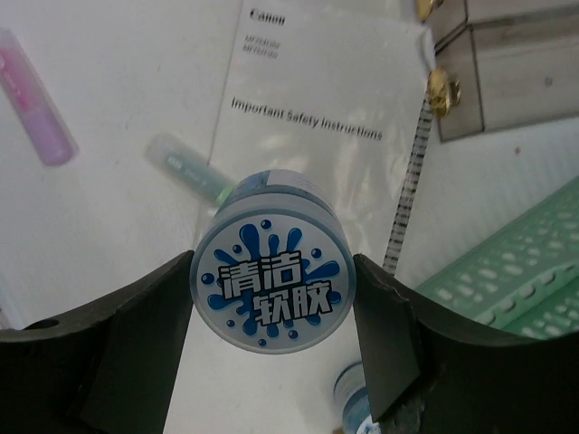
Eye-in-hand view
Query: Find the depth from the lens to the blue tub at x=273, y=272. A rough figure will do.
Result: 13 centimetres.
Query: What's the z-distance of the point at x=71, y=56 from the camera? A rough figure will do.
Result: 30 centimetres.
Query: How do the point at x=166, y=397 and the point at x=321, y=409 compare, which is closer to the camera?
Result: The point at x=166, y=397.
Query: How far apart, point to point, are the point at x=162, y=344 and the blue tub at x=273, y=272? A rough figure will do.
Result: 4 centimetres.
